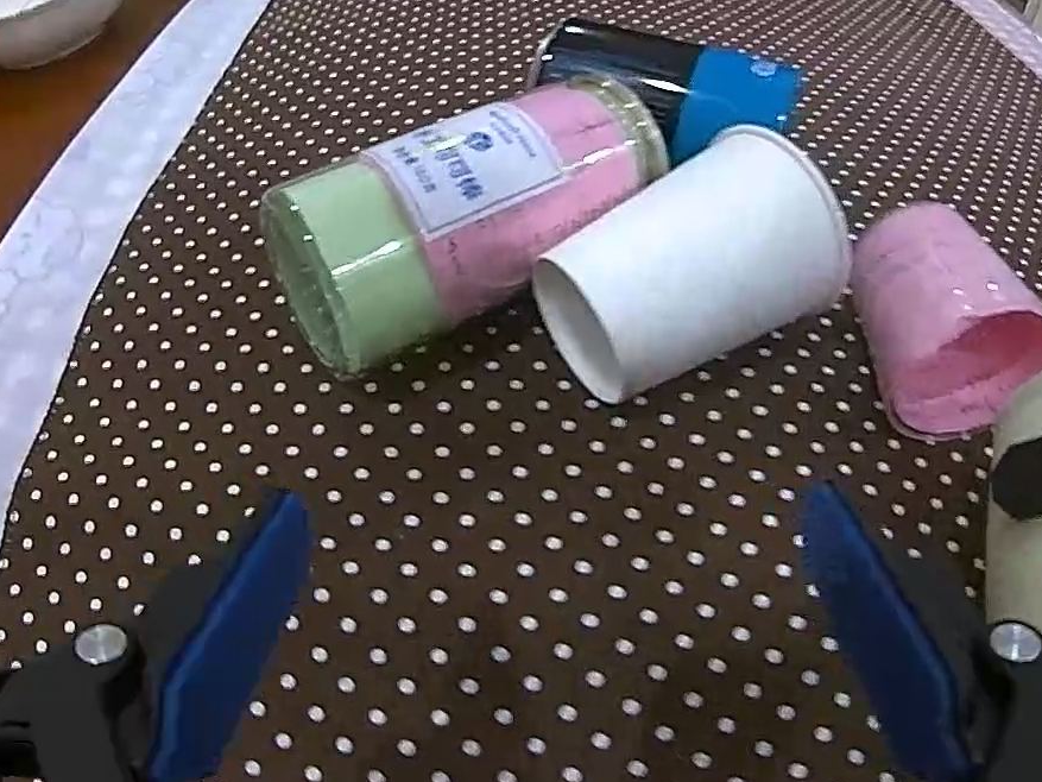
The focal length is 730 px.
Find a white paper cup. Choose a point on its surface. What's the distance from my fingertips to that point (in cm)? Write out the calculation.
Where the fingertips would meet: pixel (550, 489), depth ≈ 13.1 cm
White paper cup: pixel (734, 246), depth ≈ 21.6 cm
Forward = object depth − fingertip depth = 21.6 − 13.1 = 8.5 cm
Right of the fingertips ≈ 5.5 cm
Down from the fingertips ≈ -5.0 cm
Total distance = √(forward² + right² + down²) = √(8.5² + 5.5² + (-5.0)²) = 11.3 cm
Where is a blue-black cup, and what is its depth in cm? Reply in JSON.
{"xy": [701, 90], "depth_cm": 27.9}
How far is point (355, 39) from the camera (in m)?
0.424
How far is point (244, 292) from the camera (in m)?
0.265
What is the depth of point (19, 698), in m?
0.058
